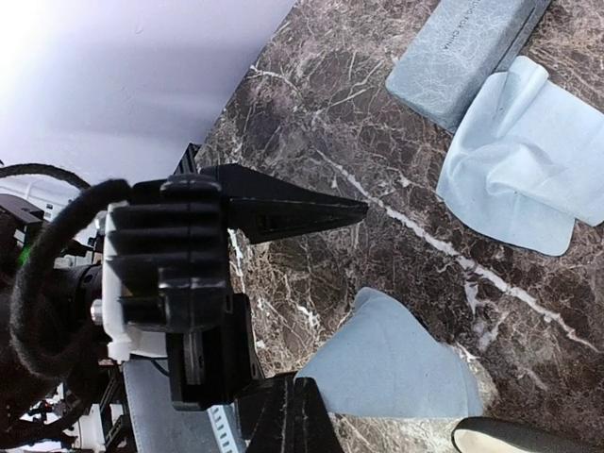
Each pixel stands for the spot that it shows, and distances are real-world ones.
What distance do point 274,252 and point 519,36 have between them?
28.8 centimetres

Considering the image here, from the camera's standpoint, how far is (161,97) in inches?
19.67

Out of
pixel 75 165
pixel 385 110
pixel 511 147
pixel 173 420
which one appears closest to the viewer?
pixel 511 147

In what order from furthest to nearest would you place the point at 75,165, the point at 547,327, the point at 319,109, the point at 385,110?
the point at 75,165, the point at 319,109, the point at 385,110, the point at 547,327

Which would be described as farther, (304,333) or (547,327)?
(304,333)

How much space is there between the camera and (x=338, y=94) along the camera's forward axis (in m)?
0.31

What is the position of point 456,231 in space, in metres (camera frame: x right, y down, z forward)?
(0.106, 0.003, 0.192)

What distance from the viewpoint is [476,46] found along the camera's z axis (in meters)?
0.16

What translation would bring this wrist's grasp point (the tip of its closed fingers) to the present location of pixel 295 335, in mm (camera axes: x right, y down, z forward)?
(2, 45, 185)

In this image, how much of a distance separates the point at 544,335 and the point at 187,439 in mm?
447

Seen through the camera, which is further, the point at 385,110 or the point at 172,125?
the point at 172,125

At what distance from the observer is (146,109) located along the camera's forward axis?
50.8cm

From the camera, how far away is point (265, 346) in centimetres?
30.5

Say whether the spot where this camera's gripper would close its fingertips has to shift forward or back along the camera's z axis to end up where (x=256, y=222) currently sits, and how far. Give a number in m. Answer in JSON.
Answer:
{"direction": "forward", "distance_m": 0.065}

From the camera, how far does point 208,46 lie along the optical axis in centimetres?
45.7

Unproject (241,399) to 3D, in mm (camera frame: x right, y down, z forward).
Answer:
(-24, 80, 134)

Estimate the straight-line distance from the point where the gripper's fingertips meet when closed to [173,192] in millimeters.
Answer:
96

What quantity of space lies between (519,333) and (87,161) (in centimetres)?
69.0

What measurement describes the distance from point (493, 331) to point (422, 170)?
0.12 meters

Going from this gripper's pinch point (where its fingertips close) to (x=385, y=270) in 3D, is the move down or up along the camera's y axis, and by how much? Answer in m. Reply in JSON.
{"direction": "up", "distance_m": 0.021}

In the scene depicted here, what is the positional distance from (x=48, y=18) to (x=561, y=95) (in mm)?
624

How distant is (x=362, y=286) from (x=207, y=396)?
0.15 m

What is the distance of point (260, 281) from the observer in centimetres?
33.1

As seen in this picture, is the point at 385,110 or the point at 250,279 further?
the point at 250,279

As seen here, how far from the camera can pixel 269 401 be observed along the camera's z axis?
0.253 feet

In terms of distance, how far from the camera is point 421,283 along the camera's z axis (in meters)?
0.20

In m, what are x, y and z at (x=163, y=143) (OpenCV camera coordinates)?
(-0.248, -0.159, 0.573)
